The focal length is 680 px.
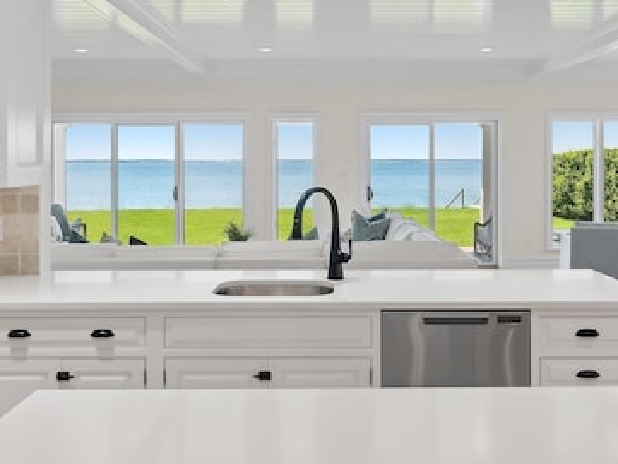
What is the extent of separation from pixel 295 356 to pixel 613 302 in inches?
48.8

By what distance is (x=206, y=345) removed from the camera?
2683 millimetres

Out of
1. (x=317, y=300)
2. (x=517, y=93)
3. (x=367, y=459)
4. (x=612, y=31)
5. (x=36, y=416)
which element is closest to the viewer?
(x=367, y=459)

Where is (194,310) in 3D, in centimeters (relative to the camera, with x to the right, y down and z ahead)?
(-43, 30, 267)

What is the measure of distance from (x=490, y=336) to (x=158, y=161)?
21.9ft

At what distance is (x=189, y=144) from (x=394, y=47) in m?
2.98

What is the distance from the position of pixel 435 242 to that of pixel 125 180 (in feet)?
17.7

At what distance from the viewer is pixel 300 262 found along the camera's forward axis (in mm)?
4030

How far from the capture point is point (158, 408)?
131 centimetres

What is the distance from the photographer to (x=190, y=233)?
8.70m

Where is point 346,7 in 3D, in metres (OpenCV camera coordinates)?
(0.28, -1.70, 5.06)

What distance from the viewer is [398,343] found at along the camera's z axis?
2660mm

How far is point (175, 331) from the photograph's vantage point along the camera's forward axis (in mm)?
2680

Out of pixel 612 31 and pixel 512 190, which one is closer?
pixel 612 31

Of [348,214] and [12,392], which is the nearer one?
[12,392]

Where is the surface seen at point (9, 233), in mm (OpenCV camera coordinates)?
(-1386, 2, 3267)

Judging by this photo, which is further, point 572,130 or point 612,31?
point 572,130

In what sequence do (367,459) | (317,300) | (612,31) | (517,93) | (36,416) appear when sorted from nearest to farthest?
(367,459)
(36,416)
(317,300)
(612,31)
(517,93)

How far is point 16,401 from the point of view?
2720 mm

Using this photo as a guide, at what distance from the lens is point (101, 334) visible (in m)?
2.68

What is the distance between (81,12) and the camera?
5219 millimetres

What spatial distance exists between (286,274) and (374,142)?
209 inches

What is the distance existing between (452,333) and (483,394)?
4.23 ft
